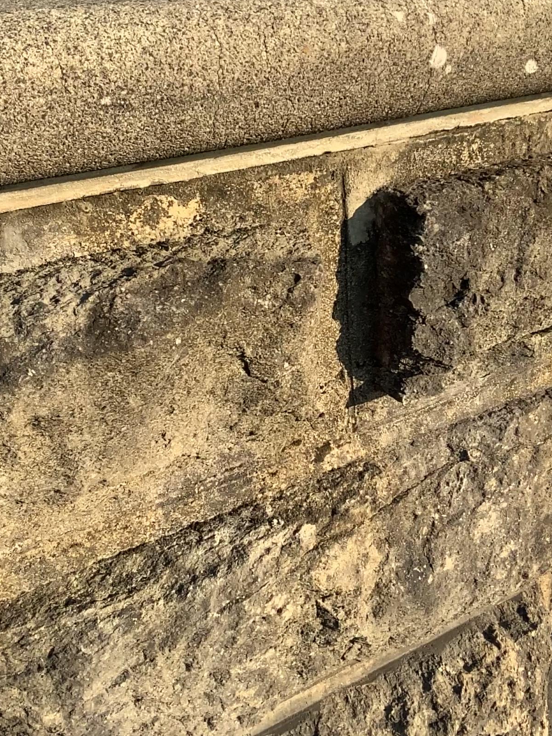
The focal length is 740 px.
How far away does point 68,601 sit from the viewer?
0.95m

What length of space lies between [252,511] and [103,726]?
1.11 feet

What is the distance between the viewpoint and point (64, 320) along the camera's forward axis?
2.35ft

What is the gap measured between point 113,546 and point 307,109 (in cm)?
62

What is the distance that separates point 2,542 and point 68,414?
0.21 metres

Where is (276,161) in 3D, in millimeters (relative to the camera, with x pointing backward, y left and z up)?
(-897, -1, 255)

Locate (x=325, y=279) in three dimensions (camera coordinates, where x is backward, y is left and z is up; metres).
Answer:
(-0.97, -0.06, 0.12)

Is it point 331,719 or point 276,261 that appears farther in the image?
point 331,719

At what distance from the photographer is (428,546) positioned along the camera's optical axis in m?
1.21

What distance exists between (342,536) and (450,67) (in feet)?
2.17

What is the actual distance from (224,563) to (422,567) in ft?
1.18

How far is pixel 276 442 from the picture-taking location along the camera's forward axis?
1.07 metres

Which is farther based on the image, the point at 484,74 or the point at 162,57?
the point at 484,74

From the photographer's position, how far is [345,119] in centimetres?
81

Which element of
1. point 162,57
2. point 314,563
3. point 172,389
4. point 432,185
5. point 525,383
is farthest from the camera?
point 525,383

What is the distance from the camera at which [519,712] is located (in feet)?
4.80

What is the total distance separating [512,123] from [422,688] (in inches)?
39.8

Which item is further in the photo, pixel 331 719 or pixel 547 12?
pixel 331 719

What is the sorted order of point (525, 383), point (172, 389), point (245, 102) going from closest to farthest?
point (245, 102), point (172, 389), point (525, 383)

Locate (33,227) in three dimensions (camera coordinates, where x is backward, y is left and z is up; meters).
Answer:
(-0.79, 0.26, 0.15)

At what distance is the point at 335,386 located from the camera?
108cm

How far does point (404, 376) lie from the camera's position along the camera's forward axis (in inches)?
42.0

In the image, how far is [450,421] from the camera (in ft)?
4.03
